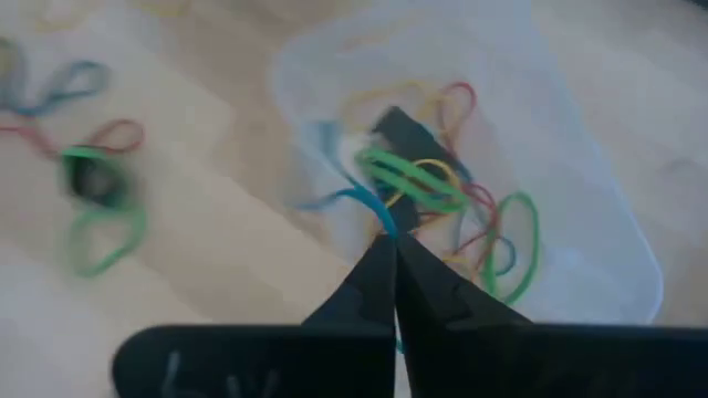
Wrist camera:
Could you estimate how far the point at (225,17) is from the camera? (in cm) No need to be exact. The depth is 29 cm.
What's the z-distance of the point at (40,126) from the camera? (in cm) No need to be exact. Roughly 30 cm from the viewpoint.
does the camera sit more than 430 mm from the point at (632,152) Nope.
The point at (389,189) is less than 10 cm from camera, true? Nope.
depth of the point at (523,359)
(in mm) The point at (523,359) sits about 37 mm away.
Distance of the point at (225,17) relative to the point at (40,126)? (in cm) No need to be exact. ~18 cm
